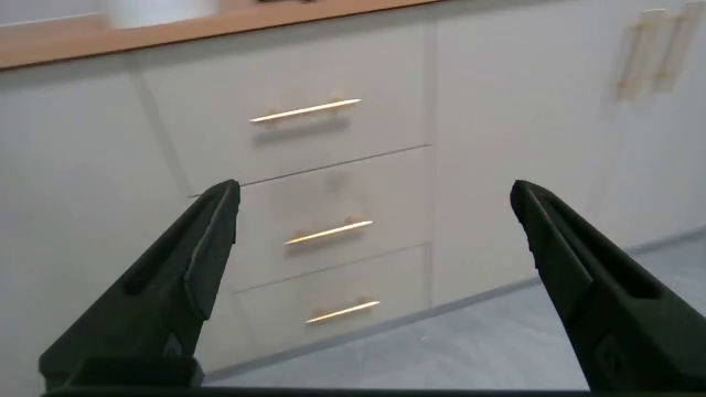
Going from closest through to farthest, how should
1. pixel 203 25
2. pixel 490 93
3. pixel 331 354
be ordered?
1. pixel 203 25
2. pixel 490 93
3. pixel 331 354

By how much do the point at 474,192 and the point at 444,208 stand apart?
0.074 m

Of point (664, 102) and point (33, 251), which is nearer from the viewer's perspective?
point (33, 251)

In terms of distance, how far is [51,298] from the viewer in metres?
0.600

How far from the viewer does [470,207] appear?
0.780 m

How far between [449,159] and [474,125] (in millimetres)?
77

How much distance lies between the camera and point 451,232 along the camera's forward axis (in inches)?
31.62

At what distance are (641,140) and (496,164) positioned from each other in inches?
15.47

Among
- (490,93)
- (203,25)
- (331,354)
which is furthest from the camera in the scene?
(331,354)

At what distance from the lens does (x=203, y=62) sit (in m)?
0.472

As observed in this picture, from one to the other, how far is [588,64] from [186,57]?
26.96 inches

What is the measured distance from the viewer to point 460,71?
1.963ft

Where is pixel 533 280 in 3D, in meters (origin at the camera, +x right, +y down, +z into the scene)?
(0.513, 0.239, 1.012)

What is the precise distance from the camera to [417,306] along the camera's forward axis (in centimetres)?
92.4

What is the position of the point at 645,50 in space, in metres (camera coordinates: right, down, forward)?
(0.560, -0.278, 0.680)

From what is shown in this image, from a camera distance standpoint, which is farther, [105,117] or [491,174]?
[491,174]

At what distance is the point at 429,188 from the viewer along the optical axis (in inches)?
28.03

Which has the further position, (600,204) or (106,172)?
(600,204)

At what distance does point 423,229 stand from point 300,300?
12.02 inches

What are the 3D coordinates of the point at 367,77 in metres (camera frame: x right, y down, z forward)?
(0.025, -0.182, 0.552)

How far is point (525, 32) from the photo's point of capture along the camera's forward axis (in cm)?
59.0

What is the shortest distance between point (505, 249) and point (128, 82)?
85.4 cm

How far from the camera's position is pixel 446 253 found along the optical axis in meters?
0.837
